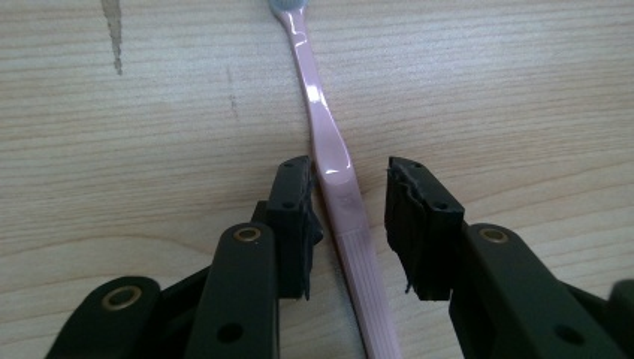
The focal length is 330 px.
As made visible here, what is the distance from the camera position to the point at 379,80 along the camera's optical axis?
11.4cm

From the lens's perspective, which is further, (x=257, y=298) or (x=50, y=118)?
(x=50, y=118)

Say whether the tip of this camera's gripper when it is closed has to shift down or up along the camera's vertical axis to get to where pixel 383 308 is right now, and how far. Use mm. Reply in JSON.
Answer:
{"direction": "down", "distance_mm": 46}

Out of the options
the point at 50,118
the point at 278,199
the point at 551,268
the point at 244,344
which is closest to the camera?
the point at 244,344

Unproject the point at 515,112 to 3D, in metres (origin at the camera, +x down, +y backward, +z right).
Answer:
(-0.025, -0.120, 0.074)

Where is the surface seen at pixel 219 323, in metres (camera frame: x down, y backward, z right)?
(0.023, -0.051, -0.015)

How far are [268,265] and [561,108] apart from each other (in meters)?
0.126

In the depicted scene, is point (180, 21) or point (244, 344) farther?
point (180, 21)

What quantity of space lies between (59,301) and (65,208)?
0.033 m

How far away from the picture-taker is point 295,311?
121 millimetres

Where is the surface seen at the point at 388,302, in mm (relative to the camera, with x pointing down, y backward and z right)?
(46, -121, 26)

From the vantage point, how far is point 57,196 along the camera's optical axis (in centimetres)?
10.8

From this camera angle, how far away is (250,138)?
0.369ft

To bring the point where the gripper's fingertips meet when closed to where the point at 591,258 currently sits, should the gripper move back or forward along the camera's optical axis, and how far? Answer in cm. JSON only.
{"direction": "forward", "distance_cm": 1.8}

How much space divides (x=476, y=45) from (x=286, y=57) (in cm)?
6.8

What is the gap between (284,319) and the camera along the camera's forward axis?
0.397ft

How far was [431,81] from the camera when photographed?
0.380 ft

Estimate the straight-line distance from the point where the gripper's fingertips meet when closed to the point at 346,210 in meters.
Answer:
0.010

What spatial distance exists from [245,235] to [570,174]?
0.416ft

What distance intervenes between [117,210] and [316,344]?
87 mm

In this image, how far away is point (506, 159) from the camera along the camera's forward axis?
0.122m

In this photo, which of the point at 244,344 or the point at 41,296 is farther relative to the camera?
the point at 41,296

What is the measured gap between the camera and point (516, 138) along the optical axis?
12.1cm

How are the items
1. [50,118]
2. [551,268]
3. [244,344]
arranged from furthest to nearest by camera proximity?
[551,268]
[50,118]
[244,344]

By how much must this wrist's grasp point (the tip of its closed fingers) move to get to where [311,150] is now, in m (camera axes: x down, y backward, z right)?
(-0.012, -0.004, -0.012)

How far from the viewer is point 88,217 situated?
110mm
